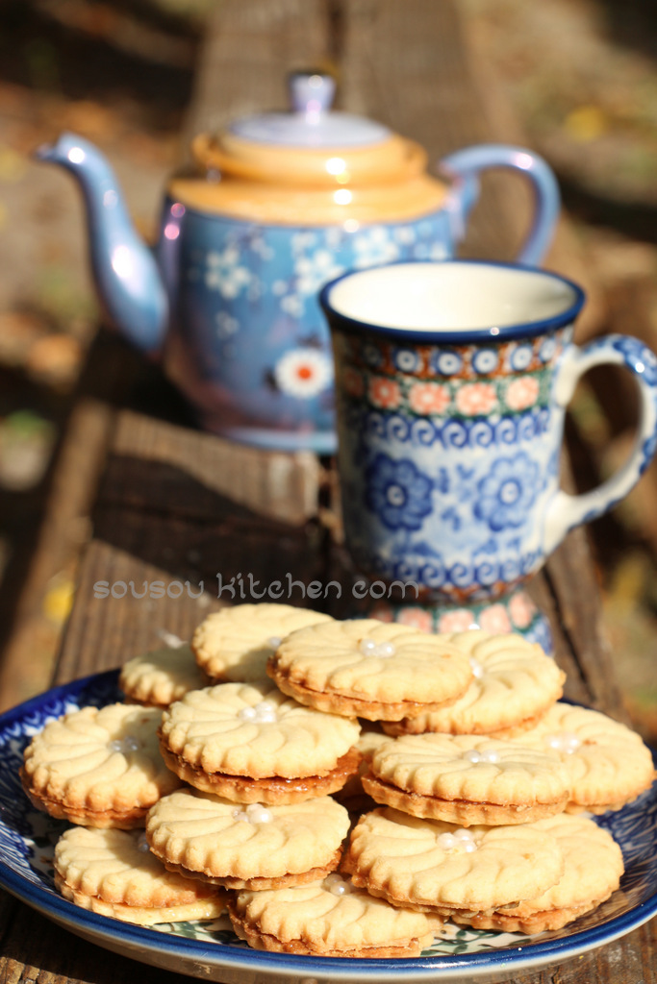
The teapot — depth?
0.733 meters
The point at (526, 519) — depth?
0.612 meters
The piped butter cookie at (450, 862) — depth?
0.474 meters
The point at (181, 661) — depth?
0.552 meters
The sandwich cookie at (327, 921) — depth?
0.464 meters
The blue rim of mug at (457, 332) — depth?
0.572 meters
